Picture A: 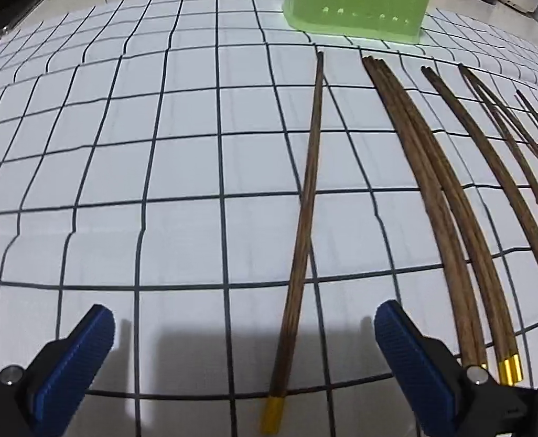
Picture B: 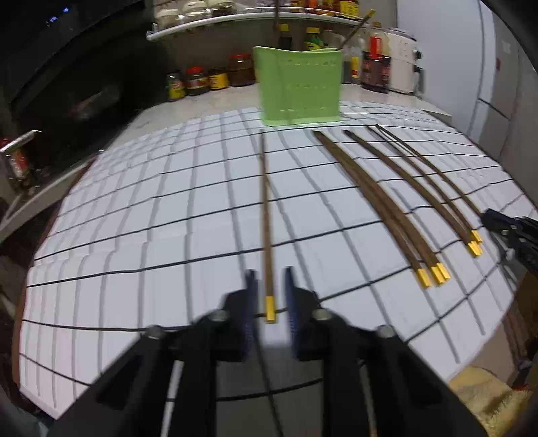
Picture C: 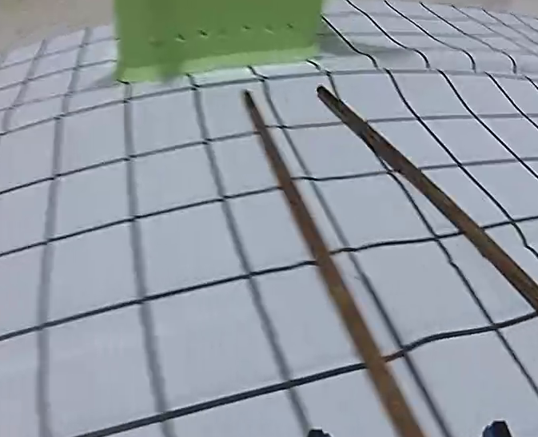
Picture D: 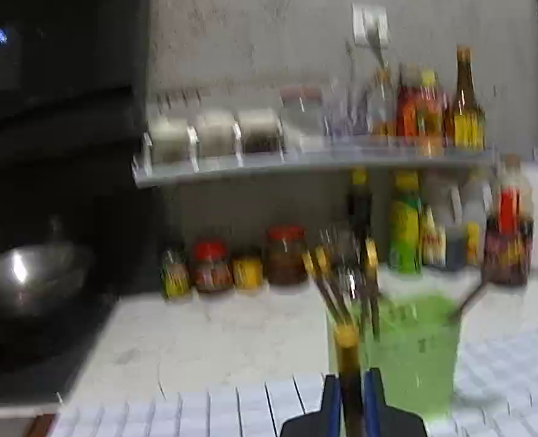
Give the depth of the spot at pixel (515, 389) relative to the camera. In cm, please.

Around 37.5 cm

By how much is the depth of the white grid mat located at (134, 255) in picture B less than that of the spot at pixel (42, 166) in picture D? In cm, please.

61.6 cm

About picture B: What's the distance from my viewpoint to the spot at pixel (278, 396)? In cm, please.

Around 8.3 cm

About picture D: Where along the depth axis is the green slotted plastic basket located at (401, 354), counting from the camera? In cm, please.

Around 33.5 cm

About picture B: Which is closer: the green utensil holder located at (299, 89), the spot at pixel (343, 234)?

The spot at pixel (343, 234)

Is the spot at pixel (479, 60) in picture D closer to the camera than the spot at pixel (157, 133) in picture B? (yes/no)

No

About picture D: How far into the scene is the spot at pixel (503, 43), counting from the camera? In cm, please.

Around 85.8 cm

